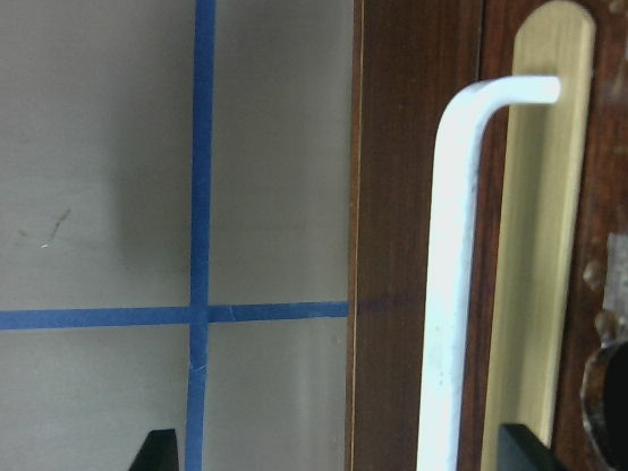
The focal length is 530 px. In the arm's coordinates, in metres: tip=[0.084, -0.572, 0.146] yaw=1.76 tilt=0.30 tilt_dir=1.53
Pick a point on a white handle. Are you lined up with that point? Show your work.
White handle: at (465, 118)
Going straight down, the gripper lands at: (241, 307)
Error right in the image: about 0.033 m
Error up in the image: about 0.094 m
Image right, in the arm's axes = (cos(yaw), sin(yaw)) = (cos(1.76), sin(1.76)) = (-0.188, 0.982)
Image up, in the arm's axes = (-sin(yaw), cos(yaw)) = (-0.982, -0.188)
Move = error right * image right + error up * image up = 0.033 * (-0.188, 0.982) + 0.094 * (-0.982, -0.188) = (-0.099, 0.015) m
New position = tip + move = (0.084, -0.572) + (-0.099, 0.015) = (-0.015, -0.557) m
Distance to move = sqrt((-0.099)^2 + 0.015^2) = 0.100 m
Lined up (within 0.02 m)? 0.100 >= 0.02, so no
